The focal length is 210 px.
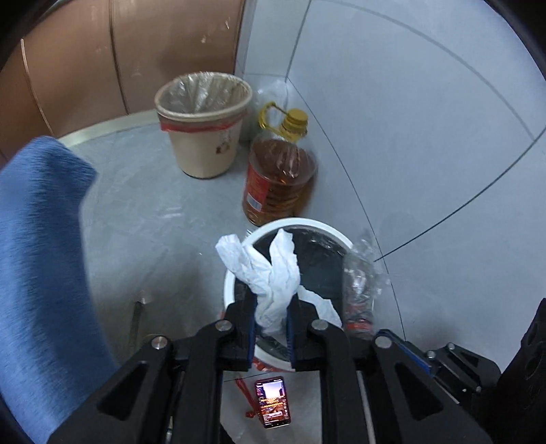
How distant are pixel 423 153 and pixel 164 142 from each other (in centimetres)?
84.1

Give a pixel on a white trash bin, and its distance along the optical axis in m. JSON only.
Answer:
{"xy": [307, 224], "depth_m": 0.355}

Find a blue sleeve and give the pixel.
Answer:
(44, 256)

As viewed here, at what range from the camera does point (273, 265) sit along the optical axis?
0.12m

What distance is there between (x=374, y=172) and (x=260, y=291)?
29.4 centimetres

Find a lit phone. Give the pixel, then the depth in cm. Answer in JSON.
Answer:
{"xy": [271, 401], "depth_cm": 41.1}

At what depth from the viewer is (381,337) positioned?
6.7cm

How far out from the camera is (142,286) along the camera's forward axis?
0.49 meters

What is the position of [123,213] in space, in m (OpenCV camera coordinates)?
(-0.484, -0.055, 0.564)

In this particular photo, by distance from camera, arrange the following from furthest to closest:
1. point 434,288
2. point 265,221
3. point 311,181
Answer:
point 265,221
point 311,181
point 434,288

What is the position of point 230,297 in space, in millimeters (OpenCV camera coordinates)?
(-56, 94, 277)

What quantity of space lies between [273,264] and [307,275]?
0.39m

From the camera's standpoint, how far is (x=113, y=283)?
1.539 feet

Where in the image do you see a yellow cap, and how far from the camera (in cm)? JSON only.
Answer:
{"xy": [296, 120], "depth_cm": 35.3}

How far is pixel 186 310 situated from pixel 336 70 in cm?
66.9

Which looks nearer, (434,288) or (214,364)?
(214,364)

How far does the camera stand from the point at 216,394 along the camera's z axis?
4.9 cm

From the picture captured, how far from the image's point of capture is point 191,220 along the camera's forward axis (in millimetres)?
602

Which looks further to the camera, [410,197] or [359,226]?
[359,226]

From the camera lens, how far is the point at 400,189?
0.26 m

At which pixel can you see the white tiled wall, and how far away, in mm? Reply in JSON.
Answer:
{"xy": [426, 120], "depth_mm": 185}

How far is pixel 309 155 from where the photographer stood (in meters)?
0.50

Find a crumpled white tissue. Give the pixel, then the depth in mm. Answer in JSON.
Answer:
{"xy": [269, 270], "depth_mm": 116}
